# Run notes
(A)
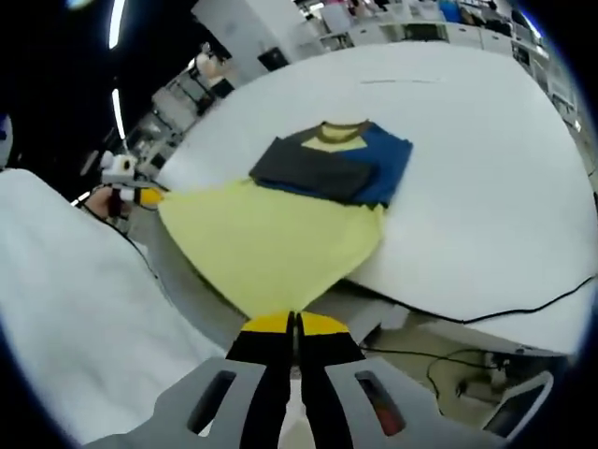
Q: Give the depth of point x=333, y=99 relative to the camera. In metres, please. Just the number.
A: 0.511
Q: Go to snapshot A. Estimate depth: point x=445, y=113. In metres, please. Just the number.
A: 0.282
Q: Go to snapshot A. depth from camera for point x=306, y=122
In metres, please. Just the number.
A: 0.509
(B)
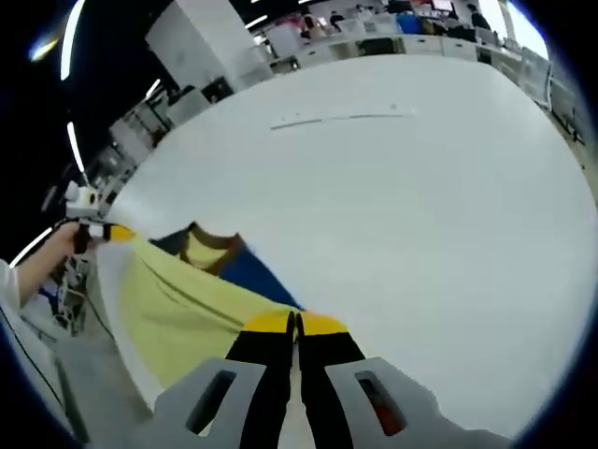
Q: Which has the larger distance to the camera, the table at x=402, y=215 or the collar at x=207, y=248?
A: collar
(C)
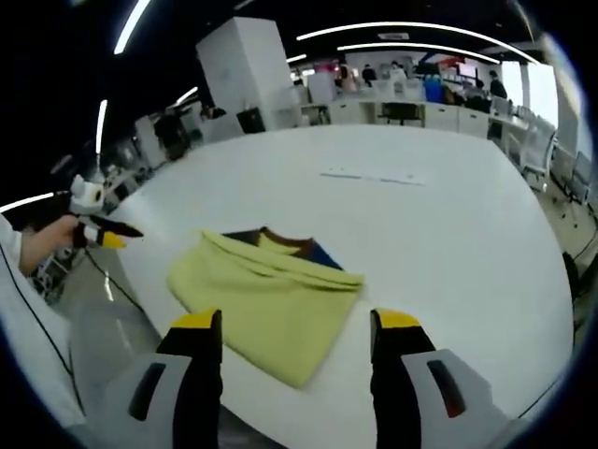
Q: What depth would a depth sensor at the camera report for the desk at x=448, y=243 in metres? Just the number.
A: 0.277
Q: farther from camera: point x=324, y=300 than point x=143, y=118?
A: No
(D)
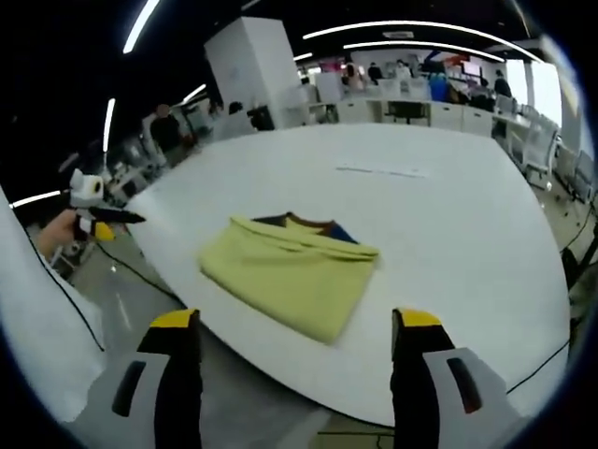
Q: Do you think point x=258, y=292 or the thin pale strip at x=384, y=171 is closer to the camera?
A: point x=258, y=292
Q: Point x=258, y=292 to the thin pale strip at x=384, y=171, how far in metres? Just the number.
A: 0.484
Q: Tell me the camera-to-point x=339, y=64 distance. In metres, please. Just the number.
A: 4.137
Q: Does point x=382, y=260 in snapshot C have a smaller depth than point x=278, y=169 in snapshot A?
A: Yes
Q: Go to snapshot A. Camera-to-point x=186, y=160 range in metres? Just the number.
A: 1.037
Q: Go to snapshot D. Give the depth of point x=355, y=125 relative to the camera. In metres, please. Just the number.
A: 1.008
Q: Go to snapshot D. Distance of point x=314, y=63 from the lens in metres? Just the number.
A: 4.595
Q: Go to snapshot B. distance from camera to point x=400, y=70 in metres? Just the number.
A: 0.379
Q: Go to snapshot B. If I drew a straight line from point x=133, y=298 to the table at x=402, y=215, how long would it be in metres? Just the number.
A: 0.428
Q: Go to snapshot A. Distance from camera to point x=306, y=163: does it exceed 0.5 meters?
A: No
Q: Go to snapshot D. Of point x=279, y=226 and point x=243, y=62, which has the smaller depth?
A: point x=279, y=226
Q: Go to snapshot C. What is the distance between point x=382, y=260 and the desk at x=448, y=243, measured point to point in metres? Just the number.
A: 0.136
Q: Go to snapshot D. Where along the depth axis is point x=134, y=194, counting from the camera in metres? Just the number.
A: 4.109
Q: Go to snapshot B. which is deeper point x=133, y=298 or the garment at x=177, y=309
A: point x=133, y=298
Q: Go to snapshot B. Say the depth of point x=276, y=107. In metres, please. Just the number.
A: 0.484
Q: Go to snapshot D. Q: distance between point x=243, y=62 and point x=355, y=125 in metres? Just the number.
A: 2.546
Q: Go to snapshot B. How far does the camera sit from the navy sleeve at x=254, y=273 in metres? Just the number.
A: 0.192
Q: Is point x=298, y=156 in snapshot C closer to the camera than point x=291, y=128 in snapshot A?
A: No
